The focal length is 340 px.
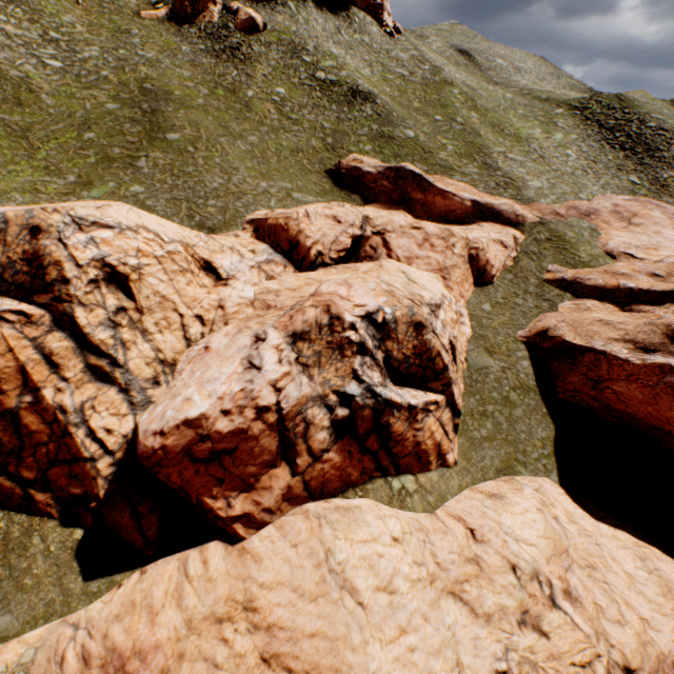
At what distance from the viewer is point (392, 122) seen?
36.3 metres

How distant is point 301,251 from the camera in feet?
72.2

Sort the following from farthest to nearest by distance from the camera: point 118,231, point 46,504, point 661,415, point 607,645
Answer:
1. point 661,415
2. point 118,231
3. point 46,504
4. point 607,645

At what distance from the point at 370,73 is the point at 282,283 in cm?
3770

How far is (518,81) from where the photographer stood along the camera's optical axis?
2372 inches

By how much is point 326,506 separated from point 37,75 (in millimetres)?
42420

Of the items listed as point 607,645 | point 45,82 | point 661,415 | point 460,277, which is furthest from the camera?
point 45,82

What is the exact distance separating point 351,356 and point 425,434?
5.43 metres

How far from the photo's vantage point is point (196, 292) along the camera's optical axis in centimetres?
1791

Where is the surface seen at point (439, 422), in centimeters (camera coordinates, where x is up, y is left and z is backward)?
(-429, -513, -1684)

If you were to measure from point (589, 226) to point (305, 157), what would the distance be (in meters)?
27.0

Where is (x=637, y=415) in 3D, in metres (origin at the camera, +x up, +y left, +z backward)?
(-4.29, -16.42, -18.41)

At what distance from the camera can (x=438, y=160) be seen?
34312mm

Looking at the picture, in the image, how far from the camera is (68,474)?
520 inches

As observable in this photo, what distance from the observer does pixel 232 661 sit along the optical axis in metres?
10.7

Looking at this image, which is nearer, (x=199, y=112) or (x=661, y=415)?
(x=661, y=415)

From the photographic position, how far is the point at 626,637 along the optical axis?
1202 cm

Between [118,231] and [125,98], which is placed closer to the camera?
[118,231]

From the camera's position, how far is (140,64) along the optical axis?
33906 mm

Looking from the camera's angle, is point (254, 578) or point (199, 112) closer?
point (254, 578)

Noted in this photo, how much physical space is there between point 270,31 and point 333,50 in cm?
774

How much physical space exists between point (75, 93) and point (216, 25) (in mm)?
19904

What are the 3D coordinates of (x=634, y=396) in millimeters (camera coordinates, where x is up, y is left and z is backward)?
(-3104, -15518, -17578)
